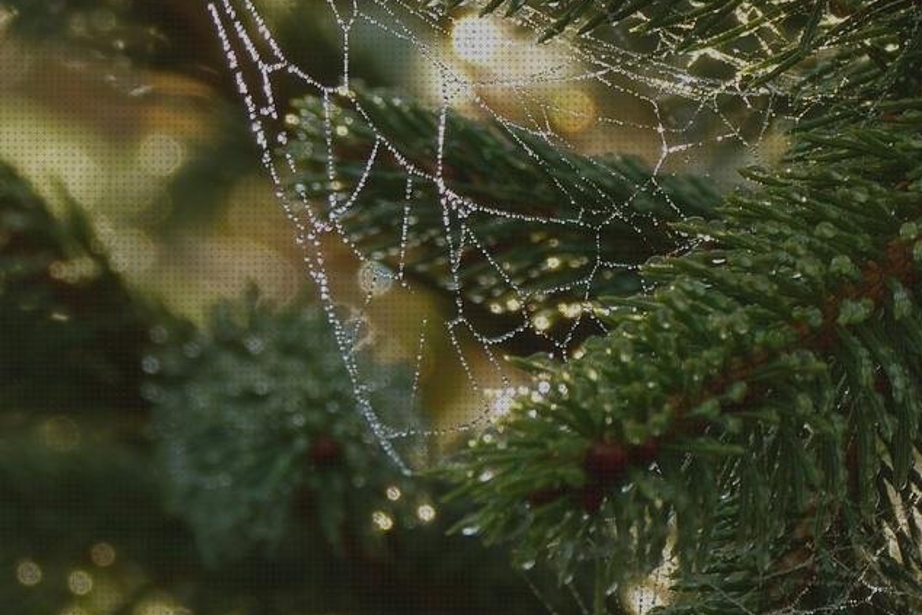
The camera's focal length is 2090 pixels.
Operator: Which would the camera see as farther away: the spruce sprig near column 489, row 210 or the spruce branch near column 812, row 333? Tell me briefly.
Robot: Probably the spruce sprig.
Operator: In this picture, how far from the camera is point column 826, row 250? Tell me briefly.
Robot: About 26.7 cm from the camera.
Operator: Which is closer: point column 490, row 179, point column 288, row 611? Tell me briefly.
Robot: Point column 490, row 179.
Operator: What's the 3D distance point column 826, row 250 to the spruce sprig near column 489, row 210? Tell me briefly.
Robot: Roughly 11.2 cm in a straight line.
